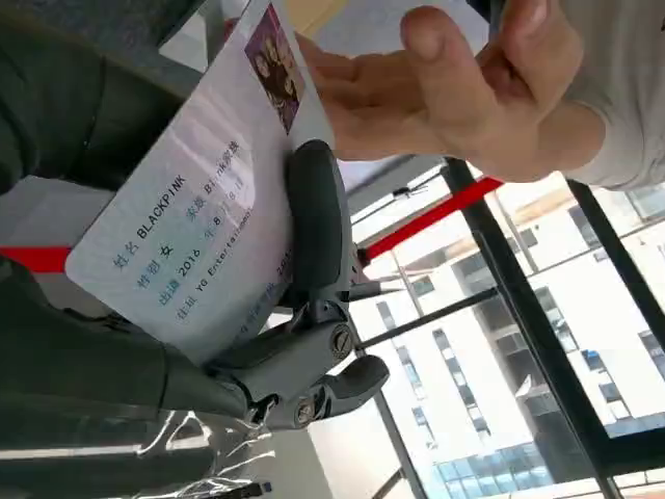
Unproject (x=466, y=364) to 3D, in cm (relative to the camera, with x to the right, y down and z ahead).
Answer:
(102.0, 88.3, 349.8)

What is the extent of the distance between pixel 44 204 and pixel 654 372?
346.2cm

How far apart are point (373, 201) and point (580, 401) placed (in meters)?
1.911

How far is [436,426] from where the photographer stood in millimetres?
3574

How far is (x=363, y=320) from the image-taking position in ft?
13.025

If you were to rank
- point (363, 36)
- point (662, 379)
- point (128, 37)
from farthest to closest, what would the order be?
point (662, 379), point (363, 36), point (128, 37)

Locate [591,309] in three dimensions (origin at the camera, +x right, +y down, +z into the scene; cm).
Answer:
(166.7, 38.6, 297.0)

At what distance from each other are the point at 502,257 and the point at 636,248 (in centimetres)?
77.5

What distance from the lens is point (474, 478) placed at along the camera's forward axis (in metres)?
3.418

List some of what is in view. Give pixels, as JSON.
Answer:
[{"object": "card", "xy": [201, 239]}]

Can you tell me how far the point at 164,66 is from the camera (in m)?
1.514

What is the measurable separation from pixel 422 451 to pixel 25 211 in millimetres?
3226

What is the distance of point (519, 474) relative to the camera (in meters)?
3.271

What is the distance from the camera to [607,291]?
292.5 cm

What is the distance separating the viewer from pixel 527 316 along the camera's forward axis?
119.44 inches

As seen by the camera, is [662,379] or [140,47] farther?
[662,379]

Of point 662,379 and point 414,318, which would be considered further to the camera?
point 414,318

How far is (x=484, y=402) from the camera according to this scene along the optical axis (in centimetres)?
341.4
